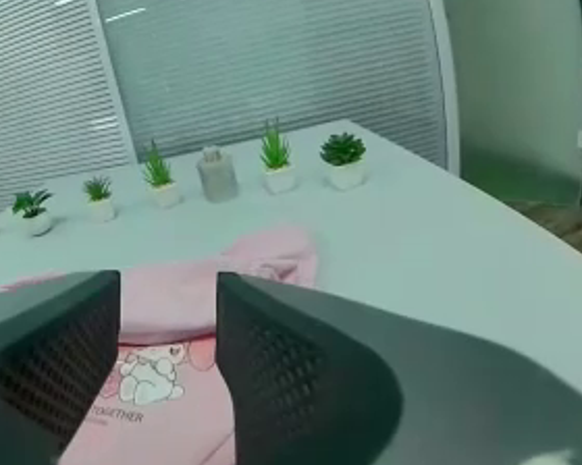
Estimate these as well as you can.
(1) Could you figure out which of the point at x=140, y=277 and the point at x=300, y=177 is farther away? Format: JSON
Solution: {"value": "point at x=300, y=177"}
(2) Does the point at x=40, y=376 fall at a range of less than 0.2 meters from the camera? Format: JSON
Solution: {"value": true}
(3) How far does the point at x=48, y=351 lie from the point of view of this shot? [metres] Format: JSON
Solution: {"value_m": 0.067}
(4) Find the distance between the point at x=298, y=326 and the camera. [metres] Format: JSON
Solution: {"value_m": 0.087}
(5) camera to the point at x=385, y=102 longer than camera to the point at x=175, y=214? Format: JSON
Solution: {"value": true}
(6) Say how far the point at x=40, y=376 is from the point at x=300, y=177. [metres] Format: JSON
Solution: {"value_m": 0.580}
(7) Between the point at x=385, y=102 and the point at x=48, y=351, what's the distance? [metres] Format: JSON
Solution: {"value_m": 1.124}
